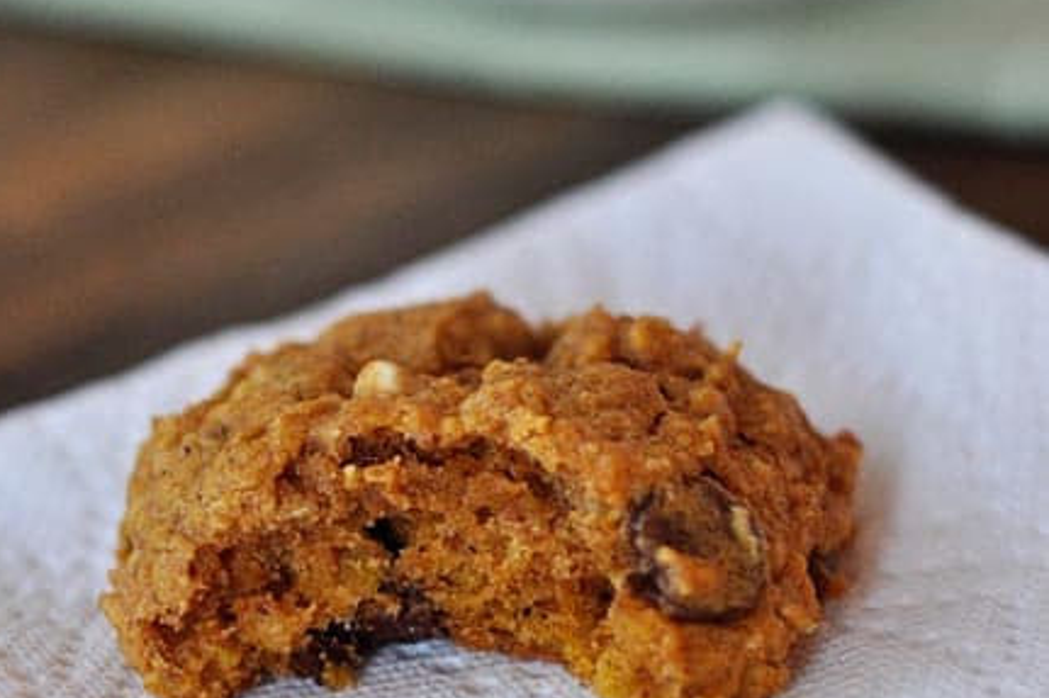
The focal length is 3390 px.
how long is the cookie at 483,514 It measures roughly 6.3 cm.
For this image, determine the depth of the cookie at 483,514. That's 29.5 cm.
